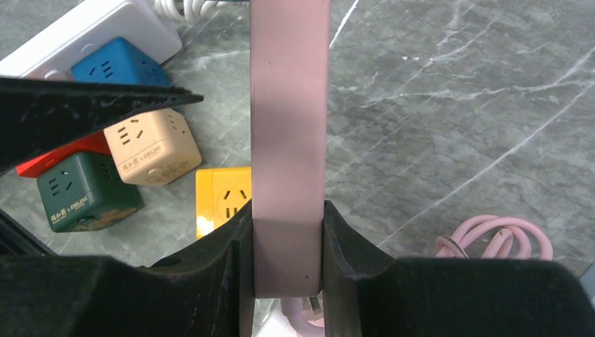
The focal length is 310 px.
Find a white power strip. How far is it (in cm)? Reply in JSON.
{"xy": [102, 20], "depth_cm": 25.1}
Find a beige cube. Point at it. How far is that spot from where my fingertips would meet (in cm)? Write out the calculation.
Where the fingertips would meet: at (291, 205), depth ≈ 14.9 cm
Beige cube: at (154, 149), depth ≈ 25.6 cm
Ahead = object depth − fingertip depth = 25.6 − 14.9 = 10.7 cm
Right of the fingertips ≈ -12.0 cm
Down from the fingertips ≈ -3.4 cm
Total distance = √(ahead² + right² + down²) = √(10.7² + (-12.0)² + (-3.4)²) = 16.4 cm
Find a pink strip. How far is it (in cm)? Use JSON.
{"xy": [290, 29], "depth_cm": 9.9}
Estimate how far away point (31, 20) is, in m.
0.362
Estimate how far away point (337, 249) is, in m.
0.085
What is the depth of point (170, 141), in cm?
26.0
